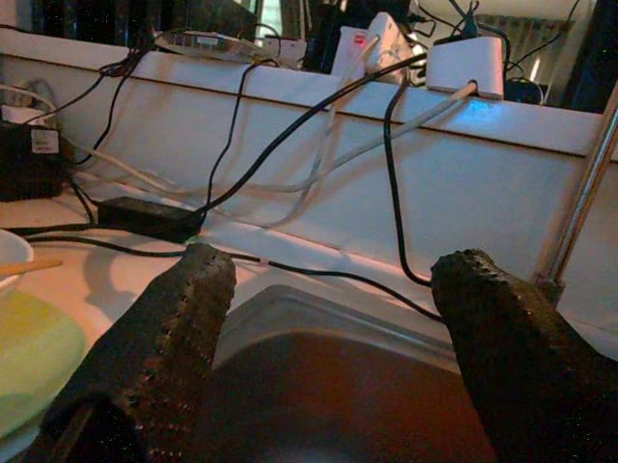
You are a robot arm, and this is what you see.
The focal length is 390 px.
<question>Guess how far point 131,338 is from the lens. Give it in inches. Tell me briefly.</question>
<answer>Point 131,338 appears at a camera distance of 2.5 inches.</answer>
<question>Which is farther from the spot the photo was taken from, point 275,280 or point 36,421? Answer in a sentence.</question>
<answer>Depth comparison of point 275,280 and point 36,421: the farther is point 275,280.</answer>
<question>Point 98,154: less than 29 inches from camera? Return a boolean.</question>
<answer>True</answer>
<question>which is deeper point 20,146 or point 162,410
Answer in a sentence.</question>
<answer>Out of point 20,146 and point 162,410, the one further from the camera is point 20,146.</answer>
